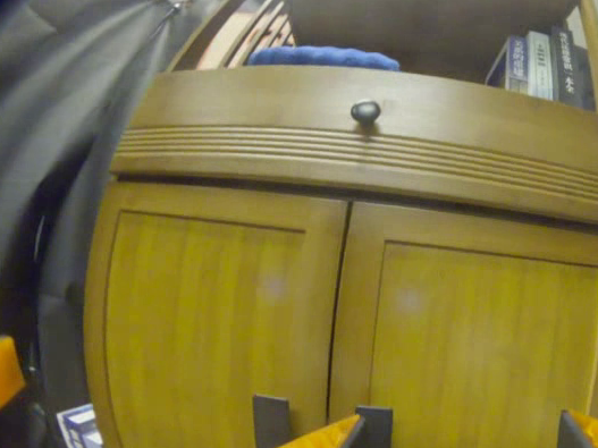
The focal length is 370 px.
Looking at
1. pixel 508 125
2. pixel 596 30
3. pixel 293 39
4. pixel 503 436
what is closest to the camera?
pixel 503 436

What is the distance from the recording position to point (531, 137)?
29.2 cm

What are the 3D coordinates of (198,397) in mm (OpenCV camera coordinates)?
(-111, 170, 301)

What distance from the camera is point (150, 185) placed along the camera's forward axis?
1.166 feet

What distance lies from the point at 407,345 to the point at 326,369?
73mm

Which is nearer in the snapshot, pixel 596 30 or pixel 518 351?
pixel 518 351

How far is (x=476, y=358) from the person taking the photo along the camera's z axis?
0.838ft

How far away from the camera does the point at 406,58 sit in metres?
0.79

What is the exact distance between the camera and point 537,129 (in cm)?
29.4

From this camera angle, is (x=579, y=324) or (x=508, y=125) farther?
(x=508, y=125)

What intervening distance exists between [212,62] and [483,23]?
21.33 inches

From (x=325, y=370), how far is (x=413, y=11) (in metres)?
0.77

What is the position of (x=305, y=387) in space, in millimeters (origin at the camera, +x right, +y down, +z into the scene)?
(-4, 152, 282)

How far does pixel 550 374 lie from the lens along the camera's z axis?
0.768ft

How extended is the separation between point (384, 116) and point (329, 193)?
9.7 centimetres

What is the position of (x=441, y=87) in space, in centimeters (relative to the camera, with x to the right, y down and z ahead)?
(12.9, -16.1, 32.7)

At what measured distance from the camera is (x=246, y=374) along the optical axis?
0.971 ft

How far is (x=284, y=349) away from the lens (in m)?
0.29

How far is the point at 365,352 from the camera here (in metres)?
0.28

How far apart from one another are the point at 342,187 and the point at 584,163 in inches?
9.49

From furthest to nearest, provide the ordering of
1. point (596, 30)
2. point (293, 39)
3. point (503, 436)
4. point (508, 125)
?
point (293, 39) > point (596, 30) > point (508, 125) > point (503, 436)

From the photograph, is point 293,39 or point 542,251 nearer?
point 542,251

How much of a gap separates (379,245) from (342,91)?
7.04 inches
